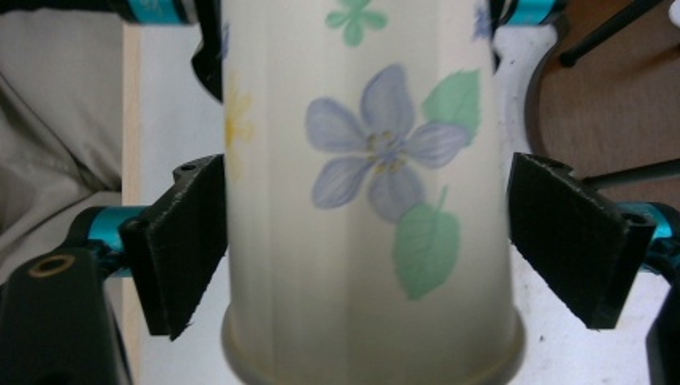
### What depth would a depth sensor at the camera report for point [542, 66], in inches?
6.9

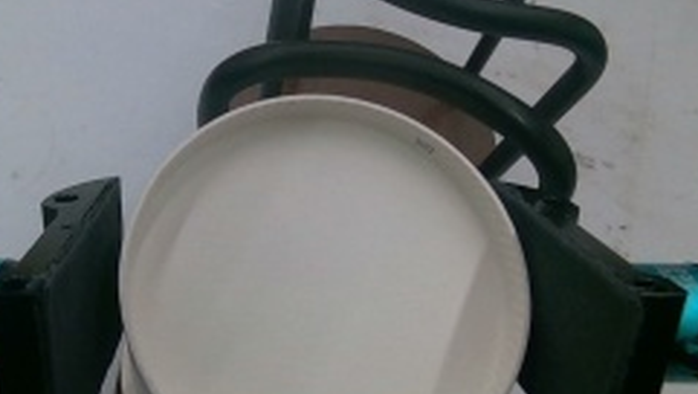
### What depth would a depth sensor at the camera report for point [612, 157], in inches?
11.0

